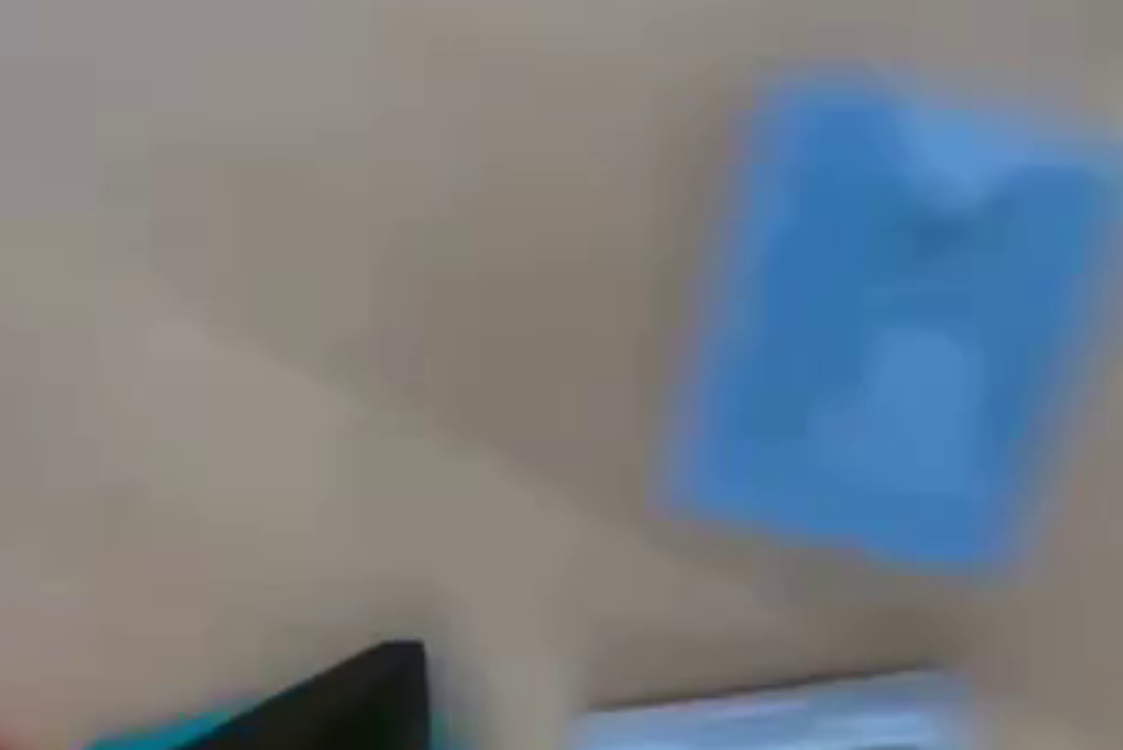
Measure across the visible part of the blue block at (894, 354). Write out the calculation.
Physical size ≈ 5.3 cm
Edge pixels: (844, 545), (959, 111)
Size in pixels = √((959 − 844)² + (545 − 111)²) = 449 px
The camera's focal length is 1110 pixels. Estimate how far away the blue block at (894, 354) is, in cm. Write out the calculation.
Distance = focal length × physical size / size in pixels = 1110 × 5.3 / 449 = 13.1 cm
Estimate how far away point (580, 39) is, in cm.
14.3
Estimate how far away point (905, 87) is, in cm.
14.4
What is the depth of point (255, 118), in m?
0.149
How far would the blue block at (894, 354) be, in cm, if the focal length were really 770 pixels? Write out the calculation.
Distance = focal length × physical size / size in pixels = 770 × 5.3 / 449 = 9.1 cm
